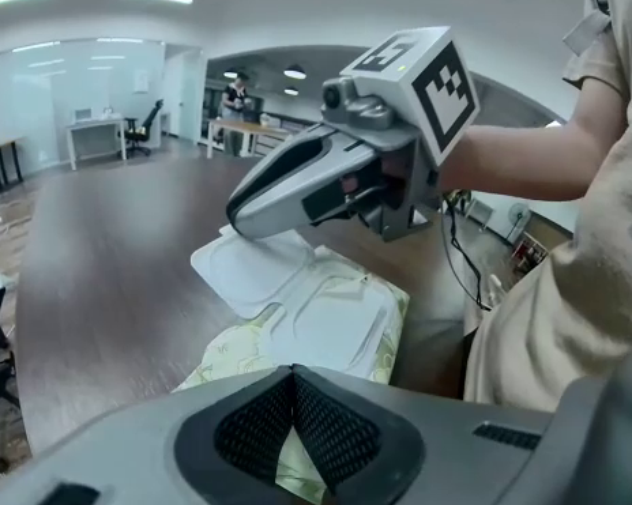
1. What distance separates the point at (x=145, y=98) from the camera?
2.82 meters.
2. How distant is the point at (x=138, y=150) from the point at (x=100, y=316)?
4.81 meters.
3. Camera distance of the point at (x=264, y=402)?
0.07 meters.
4. What's nearer the camera in this picture, the point at (x=429, y=334) or the point at (x=147, y=131)?
The point at (x=429, y=334).
